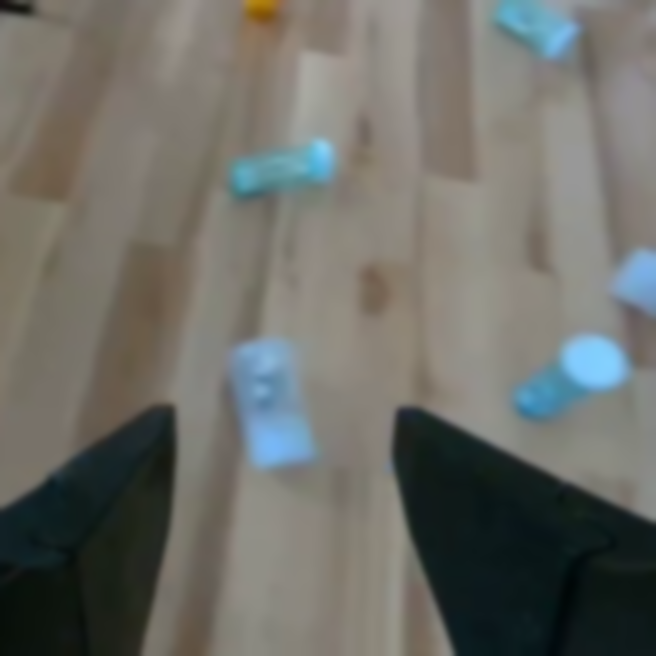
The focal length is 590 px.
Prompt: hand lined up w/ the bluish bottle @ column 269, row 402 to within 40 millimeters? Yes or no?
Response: No

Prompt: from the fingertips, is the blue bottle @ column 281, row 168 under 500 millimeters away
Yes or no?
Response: Yes

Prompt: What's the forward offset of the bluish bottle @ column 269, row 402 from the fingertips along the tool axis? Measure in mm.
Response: 172

